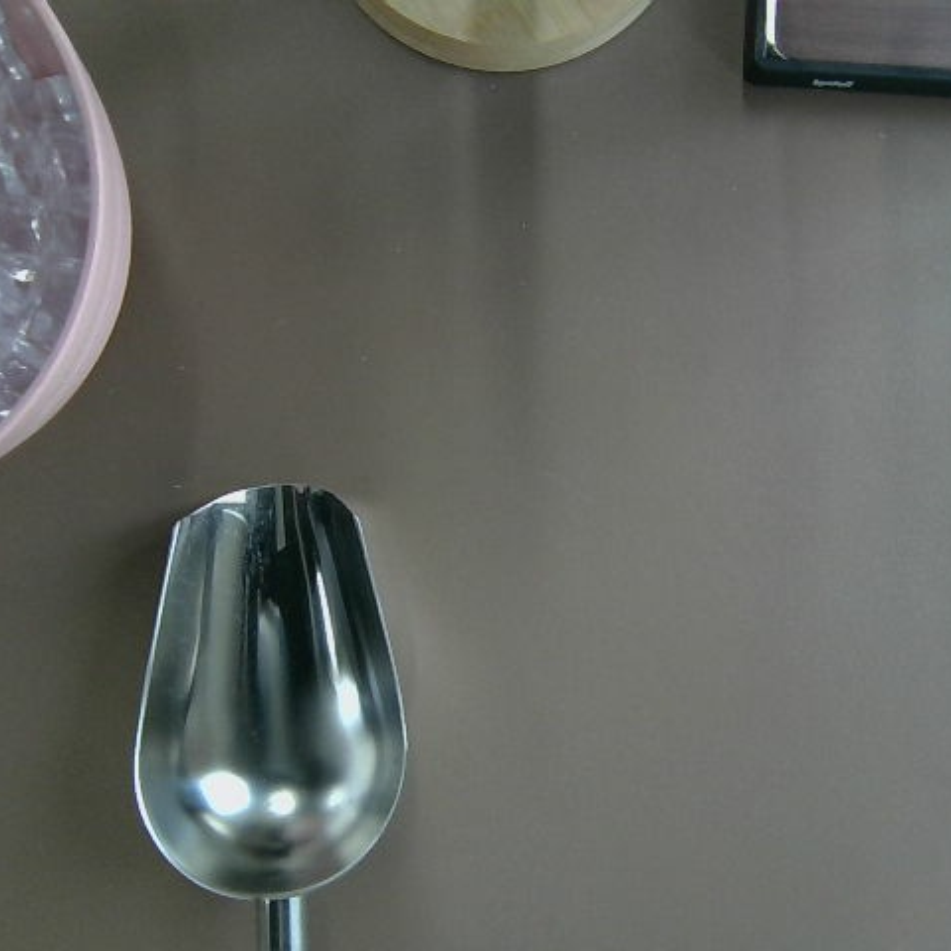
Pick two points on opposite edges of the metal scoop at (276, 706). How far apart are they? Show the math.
Physical size ≈ 14.9 cm
Opposite edges: (251, 898), (306, 488)
Size in pixels = √((306 - 251)² + (898 - 488)²) = 414 px
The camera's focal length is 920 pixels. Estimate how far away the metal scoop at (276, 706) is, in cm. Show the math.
Distance from the camera = focal length × physical size / size in pixels = 920 × 14.9 / 414 = 33.1 cm
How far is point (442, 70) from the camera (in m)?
0.364
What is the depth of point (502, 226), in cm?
36.7
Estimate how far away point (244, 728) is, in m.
0.342
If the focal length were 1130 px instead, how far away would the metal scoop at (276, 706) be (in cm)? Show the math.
Distance from the camera = focal length × physical size / size in pixels = 1130 × 14.9 / 414 = 40.7 cm
